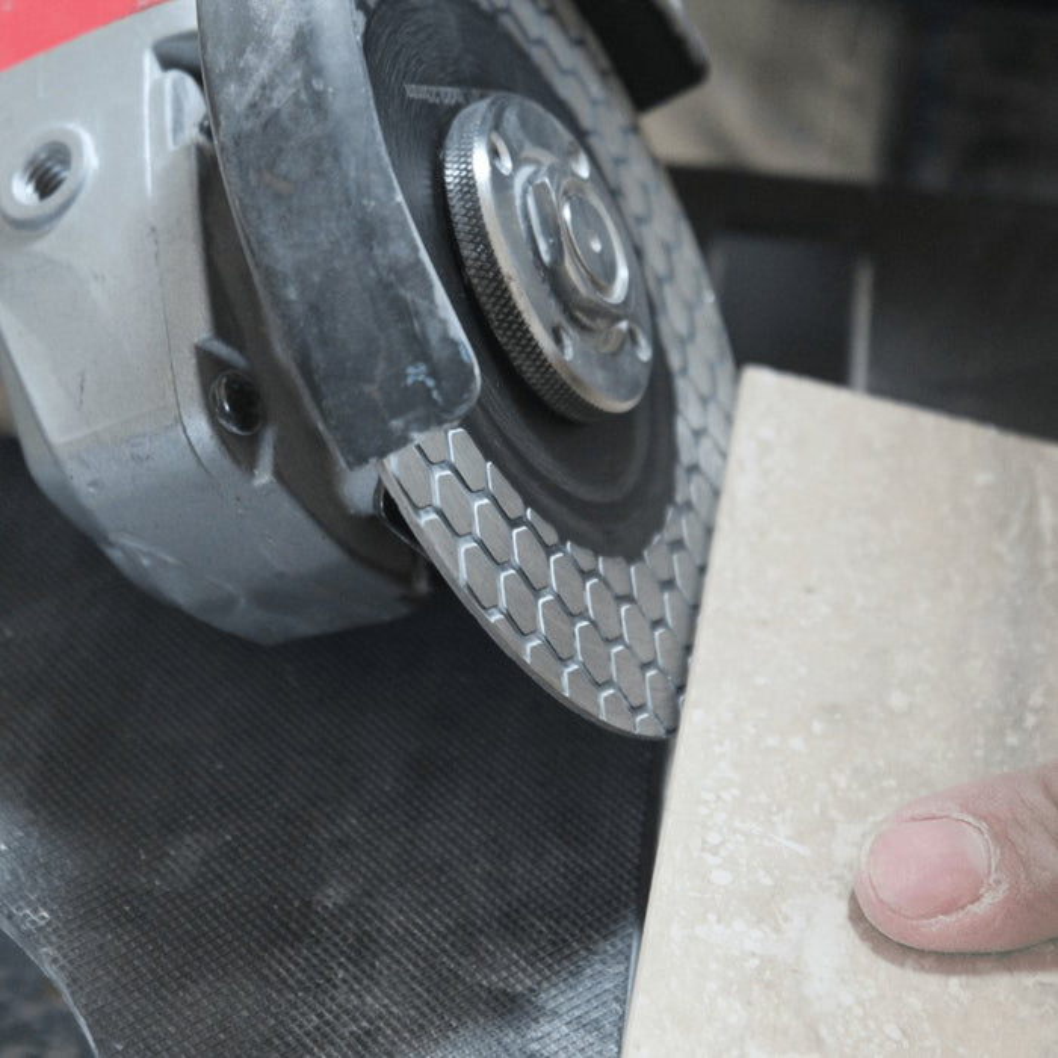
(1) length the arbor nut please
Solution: Roughly 4.3 cm.
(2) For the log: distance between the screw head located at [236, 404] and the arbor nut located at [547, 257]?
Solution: Estimated: 4.3 cm.
